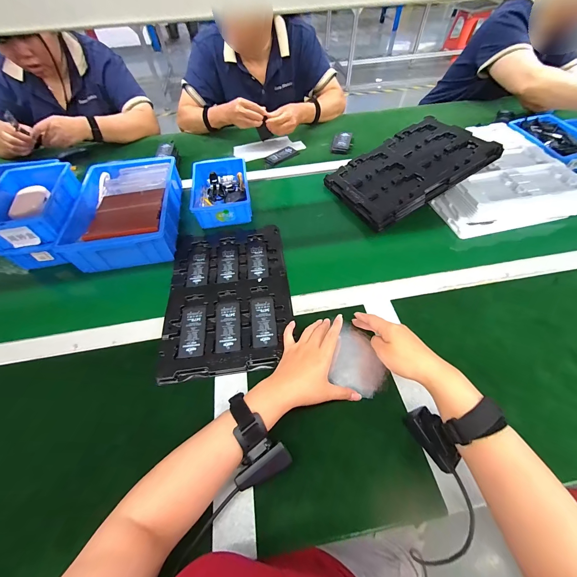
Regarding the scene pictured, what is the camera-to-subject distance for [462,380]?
312 millimetres

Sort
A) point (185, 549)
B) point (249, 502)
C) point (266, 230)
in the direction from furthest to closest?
point (266, 230)
point (249, 502)
point (185, 549)

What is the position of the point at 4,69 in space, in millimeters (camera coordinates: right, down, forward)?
(-887, -682, 817)

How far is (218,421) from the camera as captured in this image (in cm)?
32.6

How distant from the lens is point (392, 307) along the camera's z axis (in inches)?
18.92

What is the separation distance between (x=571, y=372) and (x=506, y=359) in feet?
0.299

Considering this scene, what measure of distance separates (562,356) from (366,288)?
32.7 cm

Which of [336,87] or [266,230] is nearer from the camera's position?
[266,230]

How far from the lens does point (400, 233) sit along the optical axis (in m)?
0.712

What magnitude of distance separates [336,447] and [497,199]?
603 mm

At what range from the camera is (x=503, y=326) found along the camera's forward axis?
468mm

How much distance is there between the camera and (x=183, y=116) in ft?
2.866

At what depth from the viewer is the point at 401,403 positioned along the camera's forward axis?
382 mm

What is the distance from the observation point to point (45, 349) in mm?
448

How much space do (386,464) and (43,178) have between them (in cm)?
94.0

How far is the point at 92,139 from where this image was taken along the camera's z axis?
0.823m

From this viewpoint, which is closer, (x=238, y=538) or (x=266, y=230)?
(x=238, y=538)

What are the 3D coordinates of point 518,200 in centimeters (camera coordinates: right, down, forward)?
(49.5, -19.0, 56.5)

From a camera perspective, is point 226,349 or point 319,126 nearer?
point 226,349

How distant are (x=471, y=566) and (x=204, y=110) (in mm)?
1264

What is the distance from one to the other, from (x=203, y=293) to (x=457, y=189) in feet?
1.989

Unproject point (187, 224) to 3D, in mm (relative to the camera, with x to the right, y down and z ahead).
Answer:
(-260, -164, 671)

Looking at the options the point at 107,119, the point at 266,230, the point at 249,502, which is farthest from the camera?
the point at 107,119
